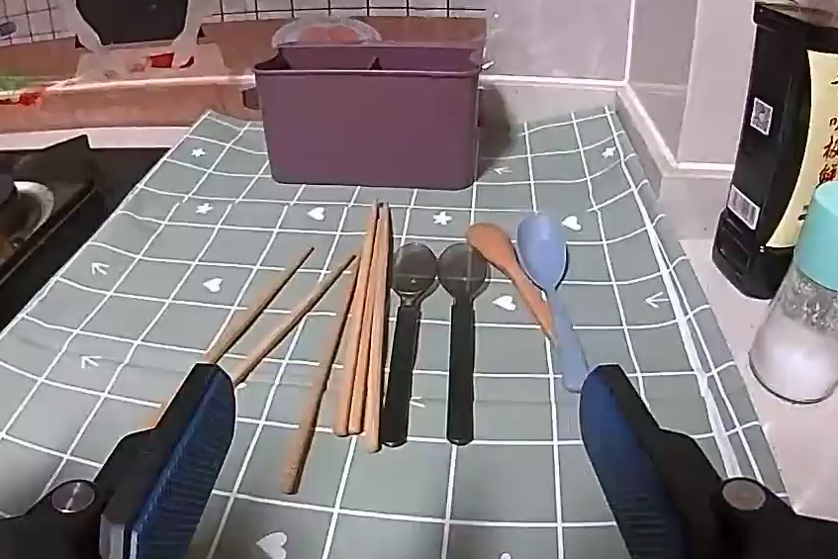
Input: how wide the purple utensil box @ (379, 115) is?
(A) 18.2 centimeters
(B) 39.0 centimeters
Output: (A)
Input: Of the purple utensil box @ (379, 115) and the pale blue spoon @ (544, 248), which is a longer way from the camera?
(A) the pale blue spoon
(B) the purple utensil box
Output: (B)
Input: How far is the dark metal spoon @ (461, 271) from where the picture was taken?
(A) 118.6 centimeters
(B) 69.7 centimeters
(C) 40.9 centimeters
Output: (C)
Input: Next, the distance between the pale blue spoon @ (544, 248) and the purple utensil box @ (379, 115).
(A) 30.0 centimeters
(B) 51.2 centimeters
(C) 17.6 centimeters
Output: (C)
